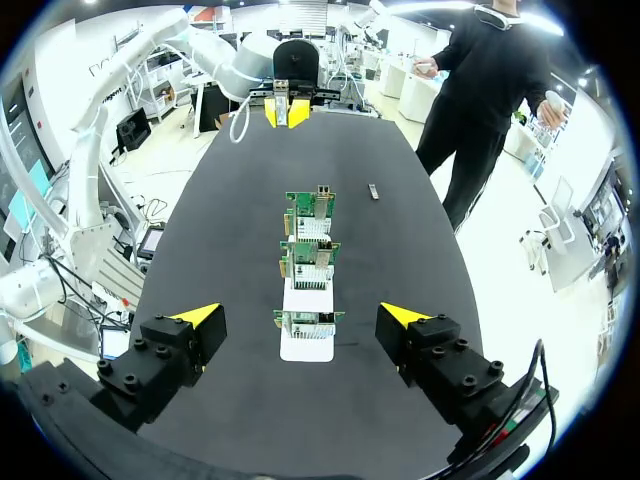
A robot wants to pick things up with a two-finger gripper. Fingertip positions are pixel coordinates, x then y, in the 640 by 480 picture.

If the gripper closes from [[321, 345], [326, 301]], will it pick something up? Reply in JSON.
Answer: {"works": true}

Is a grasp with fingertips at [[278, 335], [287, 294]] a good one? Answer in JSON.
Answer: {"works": true}

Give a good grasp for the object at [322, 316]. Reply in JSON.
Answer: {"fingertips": [[283, 331], [298, 298]]}

